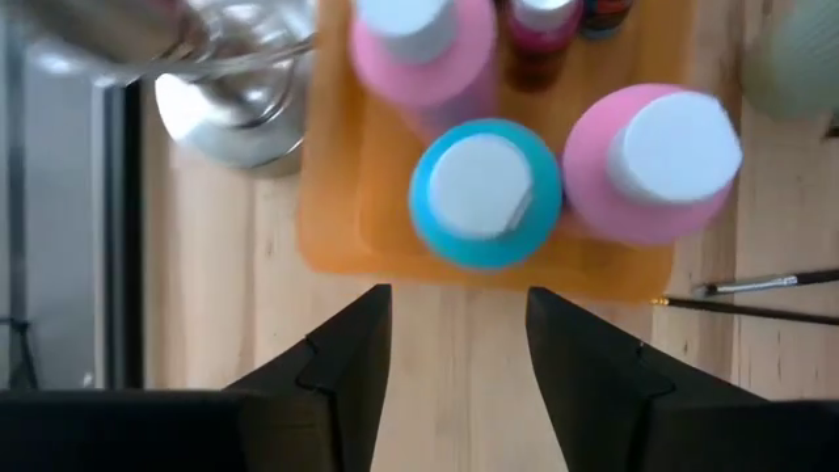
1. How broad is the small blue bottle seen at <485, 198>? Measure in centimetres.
5.0cm
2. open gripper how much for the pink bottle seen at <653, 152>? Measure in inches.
1.8in
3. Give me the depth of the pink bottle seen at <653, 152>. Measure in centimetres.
10.3cm
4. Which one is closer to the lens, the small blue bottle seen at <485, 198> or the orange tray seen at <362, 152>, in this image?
the small blue bottle
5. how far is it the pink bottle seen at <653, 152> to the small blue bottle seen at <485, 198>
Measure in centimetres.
4.2cm
